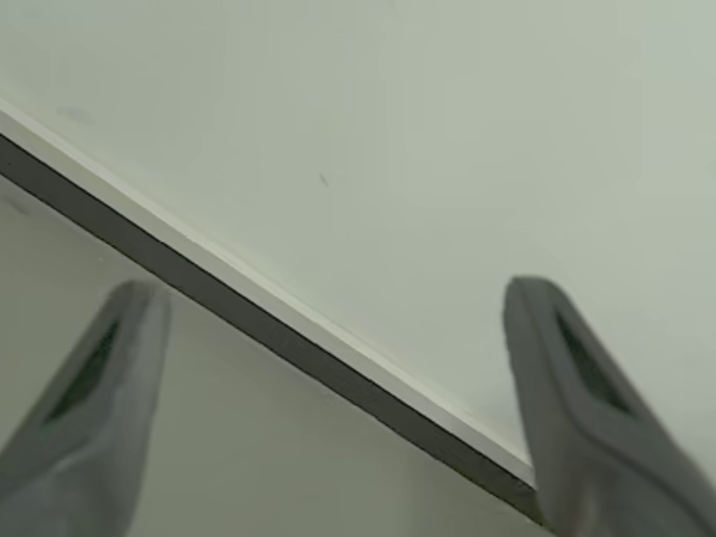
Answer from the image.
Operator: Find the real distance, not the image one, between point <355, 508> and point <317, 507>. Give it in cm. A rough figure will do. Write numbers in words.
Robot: five centimetres
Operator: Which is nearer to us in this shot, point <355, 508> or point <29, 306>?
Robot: point <29, 306>
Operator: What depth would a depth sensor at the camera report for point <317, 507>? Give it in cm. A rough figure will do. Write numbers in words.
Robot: seventy-nine centimetres
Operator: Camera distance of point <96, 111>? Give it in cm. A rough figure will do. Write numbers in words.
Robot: seventy-one centimetres
